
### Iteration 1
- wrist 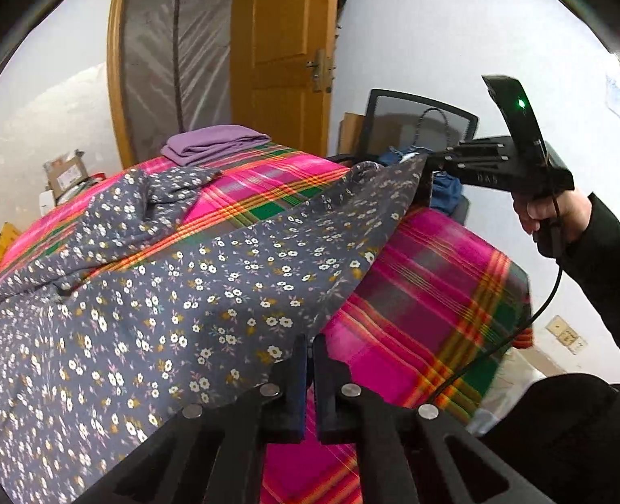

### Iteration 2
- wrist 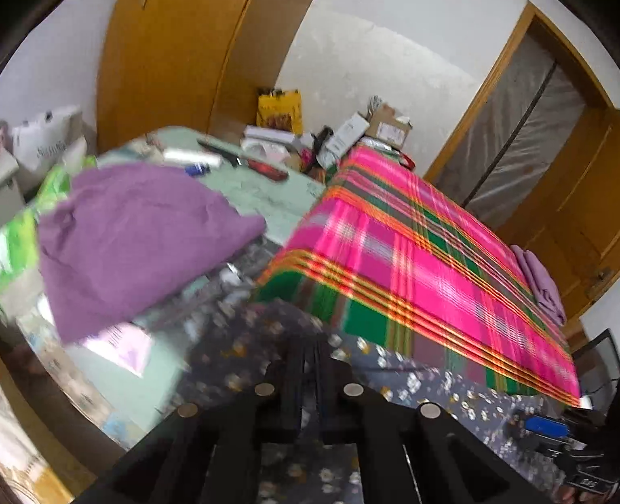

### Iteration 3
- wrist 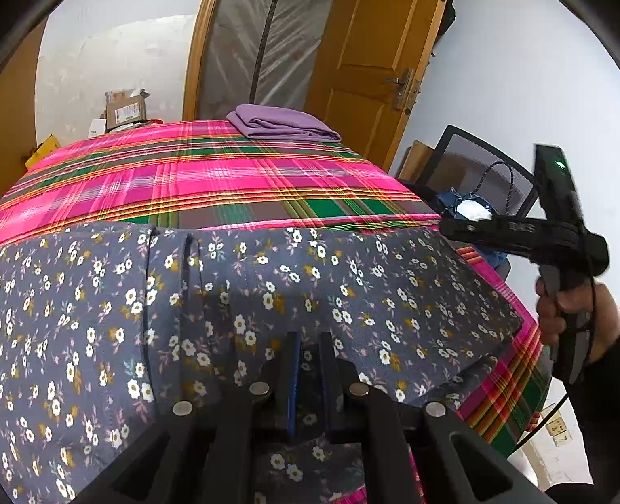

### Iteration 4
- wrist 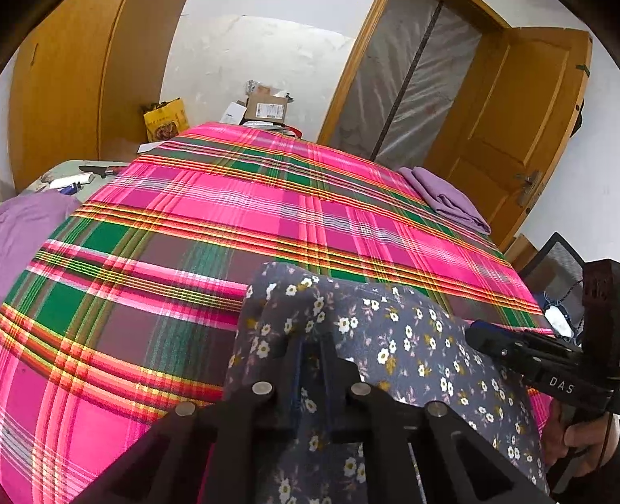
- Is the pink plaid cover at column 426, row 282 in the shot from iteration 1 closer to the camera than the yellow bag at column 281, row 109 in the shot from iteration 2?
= yes
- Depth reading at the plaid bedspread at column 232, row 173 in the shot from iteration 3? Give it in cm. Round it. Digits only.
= 29
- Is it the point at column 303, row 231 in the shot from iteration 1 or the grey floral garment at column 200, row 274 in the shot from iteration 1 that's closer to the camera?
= grey floral garment at column 200, row 274 in the shot from iteration 1
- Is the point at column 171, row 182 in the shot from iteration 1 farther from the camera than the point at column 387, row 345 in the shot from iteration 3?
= yes
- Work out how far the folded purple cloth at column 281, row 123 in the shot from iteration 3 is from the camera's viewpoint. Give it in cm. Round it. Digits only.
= 47
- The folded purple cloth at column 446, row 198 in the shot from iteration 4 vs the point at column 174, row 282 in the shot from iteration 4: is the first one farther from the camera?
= yes
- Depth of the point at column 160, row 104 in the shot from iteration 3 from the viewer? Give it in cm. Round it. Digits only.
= 95
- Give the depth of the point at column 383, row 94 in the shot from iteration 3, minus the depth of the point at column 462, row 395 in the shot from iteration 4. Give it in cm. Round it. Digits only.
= 72
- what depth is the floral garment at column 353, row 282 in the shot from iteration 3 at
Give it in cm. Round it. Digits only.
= 16
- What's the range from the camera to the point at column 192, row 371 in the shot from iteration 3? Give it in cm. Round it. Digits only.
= 10
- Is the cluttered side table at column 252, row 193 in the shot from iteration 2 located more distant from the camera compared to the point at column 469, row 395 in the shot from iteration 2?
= yes
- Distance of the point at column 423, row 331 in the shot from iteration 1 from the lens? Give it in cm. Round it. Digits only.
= 17
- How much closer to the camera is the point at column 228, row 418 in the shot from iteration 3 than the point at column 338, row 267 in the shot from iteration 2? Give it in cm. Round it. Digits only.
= 15
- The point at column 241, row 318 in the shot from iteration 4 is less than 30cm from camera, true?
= yes
